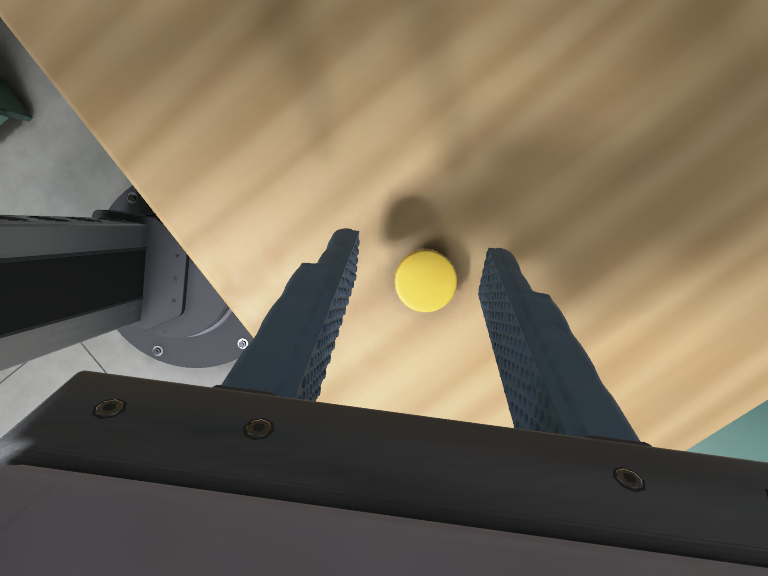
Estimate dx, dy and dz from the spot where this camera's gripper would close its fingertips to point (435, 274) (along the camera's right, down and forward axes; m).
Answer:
(0.010, 0.005, 0.022)

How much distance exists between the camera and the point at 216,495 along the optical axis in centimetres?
6.0

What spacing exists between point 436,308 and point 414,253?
0.030 metres

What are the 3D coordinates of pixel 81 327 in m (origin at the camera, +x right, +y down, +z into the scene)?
(-0.538, 0.070, 0.806)

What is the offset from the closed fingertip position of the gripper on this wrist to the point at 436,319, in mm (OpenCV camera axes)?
(13, 29, 45)

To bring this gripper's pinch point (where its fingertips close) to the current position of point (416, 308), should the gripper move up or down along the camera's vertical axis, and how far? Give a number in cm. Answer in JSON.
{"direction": "down", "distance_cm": 2.2}

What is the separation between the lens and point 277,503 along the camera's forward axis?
0.060 metres

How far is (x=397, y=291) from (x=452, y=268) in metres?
0.030

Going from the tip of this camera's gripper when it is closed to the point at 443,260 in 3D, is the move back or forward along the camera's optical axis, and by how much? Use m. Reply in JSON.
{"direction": "forward", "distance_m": 0.021}

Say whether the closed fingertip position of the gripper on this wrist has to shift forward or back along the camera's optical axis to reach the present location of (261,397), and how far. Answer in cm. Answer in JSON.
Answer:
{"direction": "back", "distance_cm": 12.9}

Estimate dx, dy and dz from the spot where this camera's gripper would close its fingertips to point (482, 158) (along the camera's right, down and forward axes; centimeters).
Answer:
(3.6, -5.7, 3.3)

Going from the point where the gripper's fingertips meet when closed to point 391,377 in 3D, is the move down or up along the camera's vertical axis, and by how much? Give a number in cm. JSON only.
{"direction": "down", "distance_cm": 6.2}

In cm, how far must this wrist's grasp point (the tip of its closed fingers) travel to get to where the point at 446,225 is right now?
4.8

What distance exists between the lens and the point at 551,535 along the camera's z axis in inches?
2.45

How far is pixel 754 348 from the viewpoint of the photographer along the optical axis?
0.812 feet

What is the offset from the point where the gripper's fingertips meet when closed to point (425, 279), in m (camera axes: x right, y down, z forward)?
(0.005, 0.007, 0.023)

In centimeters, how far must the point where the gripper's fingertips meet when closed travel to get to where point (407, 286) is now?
2.6

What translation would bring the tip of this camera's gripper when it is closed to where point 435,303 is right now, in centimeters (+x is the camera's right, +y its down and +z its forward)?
(1.0, 1.9, 2.4)

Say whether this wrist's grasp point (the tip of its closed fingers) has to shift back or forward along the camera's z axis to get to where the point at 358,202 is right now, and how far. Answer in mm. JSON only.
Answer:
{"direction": "forward", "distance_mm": 38}

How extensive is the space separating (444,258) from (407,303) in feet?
0.097
